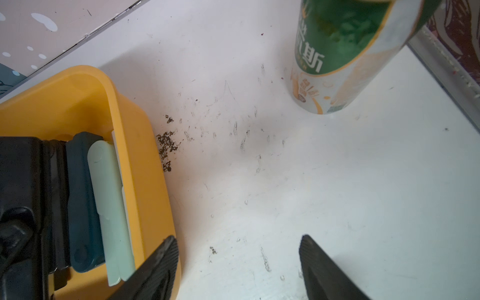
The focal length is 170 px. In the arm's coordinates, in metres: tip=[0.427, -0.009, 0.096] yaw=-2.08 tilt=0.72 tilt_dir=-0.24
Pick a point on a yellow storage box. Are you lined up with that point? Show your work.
Yellow storage box: pixel (77, 102)
Where the gripper would land, going straight down: (258, 219)
Offset right in the picture ≈ -0.189 m
Offset up in the picture ≈ 0.112 m
Picture right, in the arm's axes = (cos(yaw), sin(yaw)) = (cos(-2.08), sin(-2.08)) = (-0.487, -0.873)
Picture up, in the arm's axes = (-sin(yaw), cos(yaw)) = (0.873, -0.487)
Move = offset right × picture right + offset up × picture up = -0.189 × (-0.487, -0.873) + 0.112 × (0.873, -0.487) = (0.190, 0.110) m
Target = tip + move = (0.427, -0.009) + (0.190, 0.110) = (0.617, 0.101) m
Length of the move = √(0.190² + 0.110²) = 0.220 m
Lined up (within 0.02 m)? 0.220 ≥ 0.02, so no
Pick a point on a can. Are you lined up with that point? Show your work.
Can: pixel (352, 34)
Where the gripper would land, going straight down: (258, 219)
Offset right in the picture ≈ 0.060 m
Offset up in the picture ≈ 0.098 m
Picture right, in the arm's axes = (cos(yaw), sin(yaw)) = (cos(-2.08), sin(-2.08)) = (-0.487, -0.873)
Picture up, in the arm's axes = (-sin(yaw), cos(yaw)) = (0.873, -0.487)
Move = offset right × picture right + offset up × picture up = 0.060 × (-0.487, -0.873) + 0.098 × (0.873, -0.487) = (0.056, -0.100) m
Target = tip + move = (0.427, -0.009) + (0.056, -0.100) = (0.483, -0.109) m
Length of the move = √(0.056² + (-0.100)²) = 0.115 m
Lined up (within 0.02 m)? 0.115 ≥ 0.02, so no
